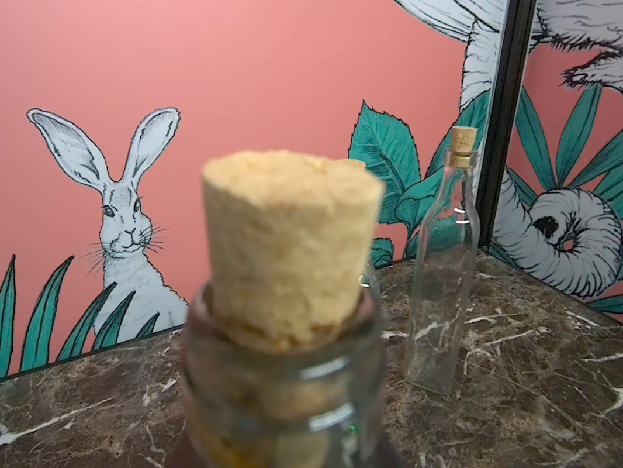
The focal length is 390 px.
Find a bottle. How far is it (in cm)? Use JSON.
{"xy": [449, 229], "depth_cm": 38.5}
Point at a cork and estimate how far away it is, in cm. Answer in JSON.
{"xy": [464, 134], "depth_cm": 37.3}
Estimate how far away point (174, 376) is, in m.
0.464
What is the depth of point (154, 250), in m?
0.537
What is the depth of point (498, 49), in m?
0.710
